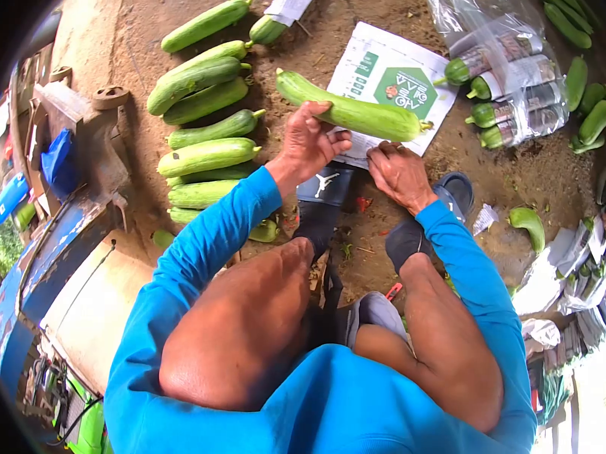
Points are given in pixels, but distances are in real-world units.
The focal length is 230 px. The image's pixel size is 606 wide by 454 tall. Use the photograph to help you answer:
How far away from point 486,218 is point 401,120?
38.3 centimetres

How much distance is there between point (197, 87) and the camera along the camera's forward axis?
351 mm

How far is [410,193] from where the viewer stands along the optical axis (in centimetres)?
36.5

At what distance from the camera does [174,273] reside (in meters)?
0.27

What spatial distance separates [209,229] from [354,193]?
0.35 meters

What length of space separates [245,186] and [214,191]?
0.18 m

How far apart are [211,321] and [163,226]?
75.7 centimetres

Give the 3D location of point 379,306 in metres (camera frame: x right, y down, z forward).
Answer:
(0.169, 0.178, 0.477)

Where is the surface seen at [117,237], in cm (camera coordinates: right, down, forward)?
(-92.2, 3.5, 87.5)

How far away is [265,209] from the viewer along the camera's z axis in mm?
347

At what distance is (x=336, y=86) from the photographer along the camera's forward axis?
0.39 metres

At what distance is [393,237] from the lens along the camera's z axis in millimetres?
512

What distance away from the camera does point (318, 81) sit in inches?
15.40

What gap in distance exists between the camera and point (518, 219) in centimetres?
38.0

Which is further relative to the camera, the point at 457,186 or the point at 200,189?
the point at 200,189

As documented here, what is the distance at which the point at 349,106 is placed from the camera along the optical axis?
303 millimetres

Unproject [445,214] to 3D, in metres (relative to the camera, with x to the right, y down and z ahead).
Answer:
(0.242, -0.024, 0.343)

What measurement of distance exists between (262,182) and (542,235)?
0.71m

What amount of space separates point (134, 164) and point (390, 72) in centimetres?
79.2
